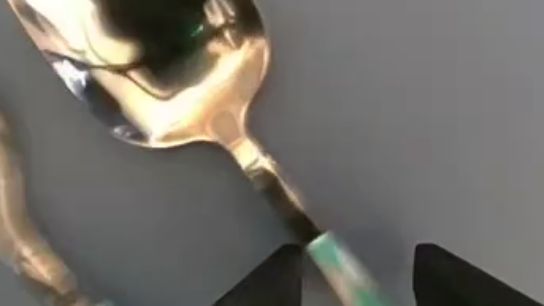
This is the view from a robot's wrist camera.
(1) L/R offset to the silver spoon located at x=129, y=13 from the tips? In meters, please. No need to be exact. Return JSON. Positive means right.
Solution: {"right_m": -0.04}
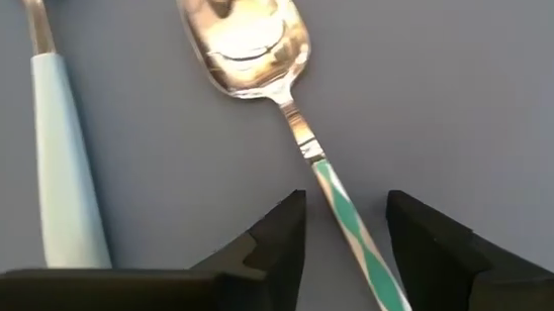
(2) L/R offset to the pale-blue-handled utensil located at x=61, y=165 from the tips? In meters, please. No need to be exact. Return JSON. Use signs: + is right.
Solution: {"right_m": -0.09}
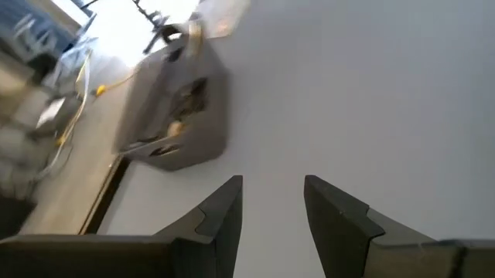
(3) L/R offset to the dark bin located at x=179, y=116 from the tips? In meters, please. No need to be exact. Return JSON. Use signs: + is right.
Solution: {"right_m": -0.12}
